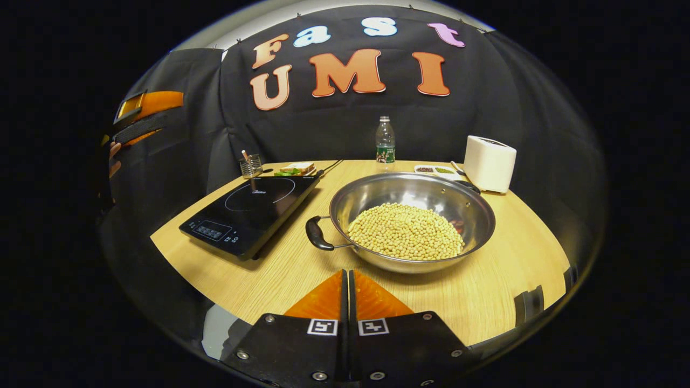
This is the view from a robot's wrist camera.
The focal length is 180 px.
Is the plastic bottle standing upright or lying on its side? The plastic bottle is standing upright.
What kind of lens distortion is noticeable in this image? Strong fisheye distortion with dark borders.
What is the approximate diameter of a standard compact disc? A standard compact disc is approximately 12 centimeters in diameter.
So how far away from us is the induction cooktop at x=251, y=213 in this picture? The camera is 265 mm from the induction cooktop at x=251, y=213.
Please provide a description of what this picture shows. A fisheye view shows a gripper in front of a wooden table holding a metal pan of pale, bean-like pieces, a black cooktop, a bottle and a white appliance, with colorful letters on a dark backdrop behind.
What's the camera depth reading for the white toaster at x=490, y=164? Maybe 309 mm.
